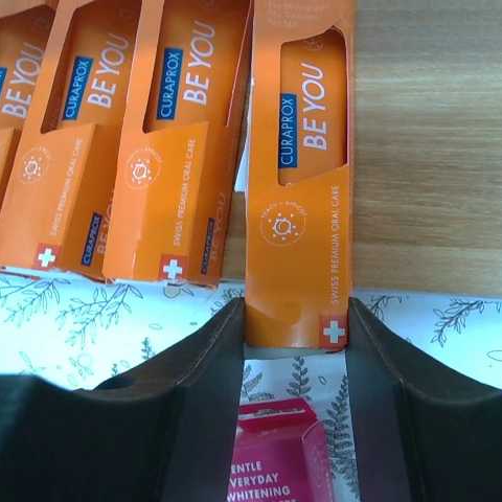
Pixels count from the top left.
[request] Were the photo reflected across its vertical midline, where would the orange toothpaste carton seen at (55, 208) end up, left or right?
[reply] right
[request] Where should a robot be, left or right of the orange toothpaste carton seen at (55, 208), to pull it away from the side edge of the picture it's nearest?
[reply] right
